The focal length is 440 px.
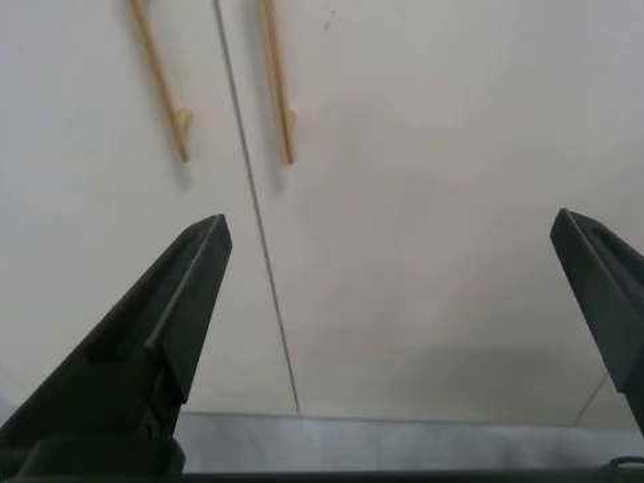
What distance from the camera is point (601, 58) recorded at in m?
0.274

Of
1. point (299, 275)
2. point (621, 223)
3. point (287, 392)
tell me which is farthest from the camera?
point (287, 392)

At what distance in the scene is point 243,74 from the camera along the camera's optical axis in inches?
12.43

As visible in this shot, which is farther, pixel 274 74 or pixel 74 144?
pixel 74 144

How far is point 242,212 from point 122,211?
0.111m

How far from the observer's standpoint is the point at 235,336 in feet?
1.772

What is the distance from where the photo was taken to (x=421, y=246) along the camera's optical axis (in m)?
0.407

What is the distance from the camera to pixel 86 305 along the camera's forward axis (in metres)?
0.521

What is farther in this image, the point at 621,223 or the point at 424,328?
the point at 424,328

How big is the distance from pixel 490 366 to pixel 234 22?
0.470 meters

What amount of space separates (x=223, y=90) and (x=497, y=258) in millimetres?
283

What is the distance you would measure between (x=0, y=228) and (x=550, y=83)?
1.656ft

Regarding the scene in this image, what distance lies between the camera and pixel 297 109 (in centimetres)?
32.8

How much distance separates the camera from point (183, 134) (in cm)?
34.0

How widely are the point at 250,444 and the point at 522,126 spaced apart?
703 millimetres

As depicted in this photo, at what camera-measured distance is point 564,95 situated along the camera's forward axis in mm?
295

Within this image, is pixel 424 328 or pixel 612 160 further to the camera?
pixel 424 328

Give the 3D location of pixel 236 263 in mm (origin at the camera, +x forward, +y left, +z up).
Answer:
(452, 84, -23)

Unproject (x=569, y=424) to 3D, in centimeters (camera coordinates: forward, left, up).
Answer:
(61.3, -37.1, -27.5)

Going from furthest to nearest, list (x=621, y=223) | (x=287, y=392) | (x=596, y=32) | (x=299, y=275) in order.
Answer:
(x=287, y=392)
(x=299, y=275)
(x=621, y=223)
(x=596, y=32)

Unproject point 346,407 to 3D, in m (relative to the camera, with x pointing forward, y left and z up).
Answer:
(0.643, -0.039, -0.246)

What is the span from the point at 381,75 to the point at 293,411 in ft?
1.737

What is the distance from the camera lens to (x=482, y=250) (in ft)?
1.314
